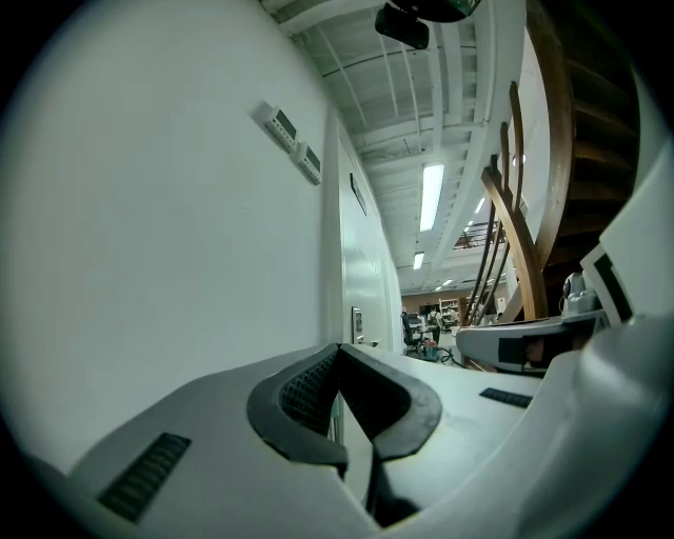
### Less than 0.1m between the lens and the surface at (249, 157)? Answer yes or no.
No.

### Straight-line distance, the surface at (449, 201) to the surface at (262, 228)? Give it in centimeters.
~289cm.

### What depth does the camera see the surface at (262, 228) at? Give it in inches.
~8in.

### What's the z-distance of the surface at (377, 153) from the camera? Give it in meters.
~1.39m.

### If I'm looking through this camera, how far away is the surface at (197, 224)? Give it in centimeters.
~13cm.

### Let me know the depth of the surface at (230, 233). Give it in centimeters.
~16cm.

